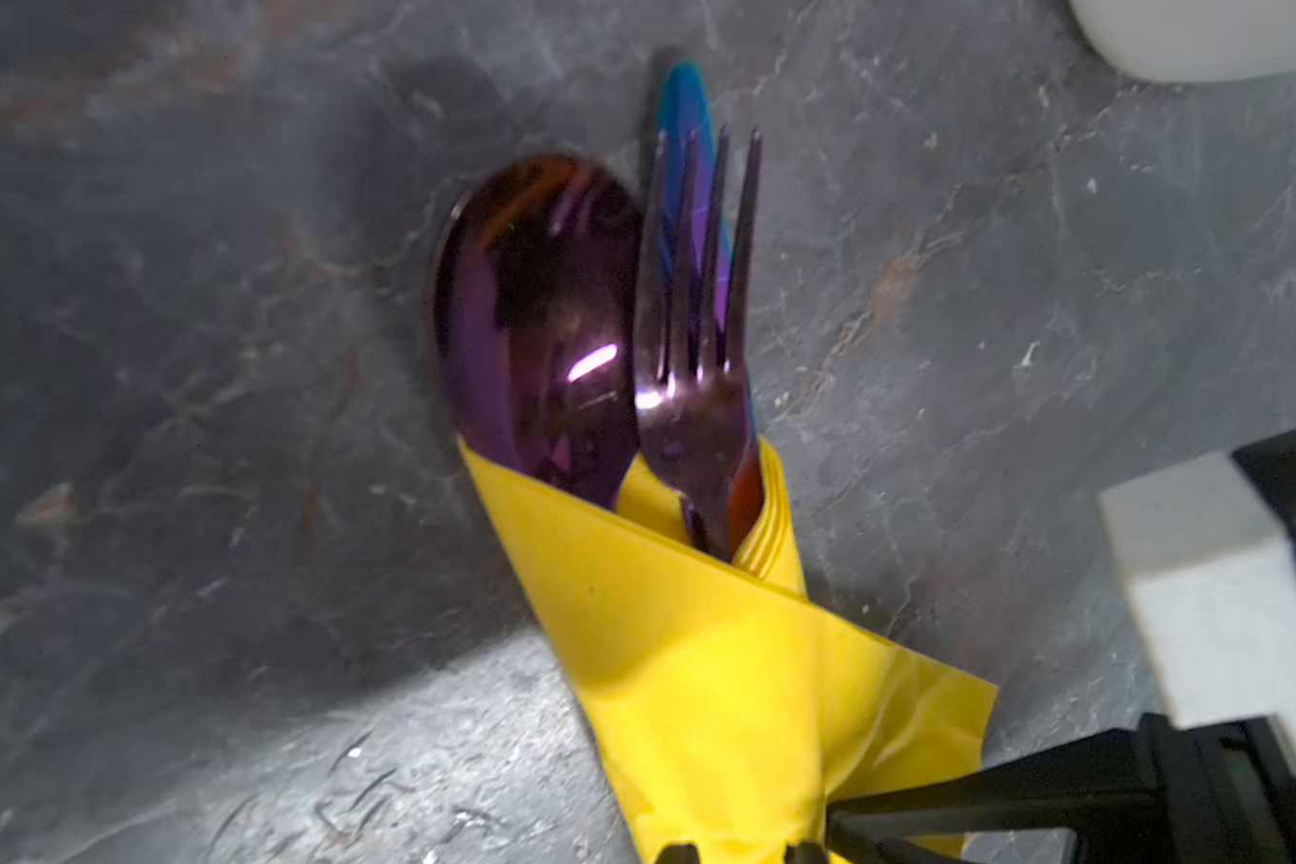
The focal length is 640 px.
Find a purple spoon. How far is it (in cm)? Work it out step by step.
Pixel: (537, 254)
Edge pixels: (434, 329), (630, 332)
Size in the image = √((630 - 434)² + (332 - 329)²) = 196 px
True size ≈ 3.1 cm
Depth = focal length · true size / size in the image = 640 · 3.1 / 196 = 10.1 cm
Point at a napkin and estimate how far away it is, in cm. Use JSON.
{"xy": [755, 709], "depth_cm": 13.9}
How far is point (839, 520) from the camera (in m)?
0.16
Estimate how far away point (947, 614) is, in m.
0.19
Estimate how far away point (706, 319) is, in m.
0.12
